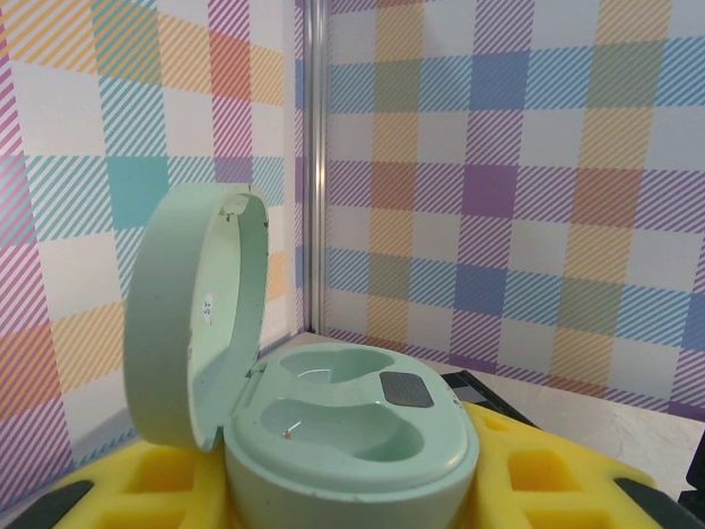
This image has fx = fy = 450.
The depth of point column 527, row 374 exceeds that of the charging case at column 344, row 440 by 72 cm.
From the lens, point column 573, row 17 is about 66 cm away.
The camera sees point column 514, row 454 at a depth of 7 cm.
Looking at point column 61, row 256 and point column 173, row 174, what sits nearer the lens is point column 61, row 256.
The camera is separated from point column 214, row 10 by 63 cm.
From the lens, point column 359, row 240 is about 89 cm away.
The distance separating point column 214, row 10 and point column 61, row 256 is roughly 40 cm.
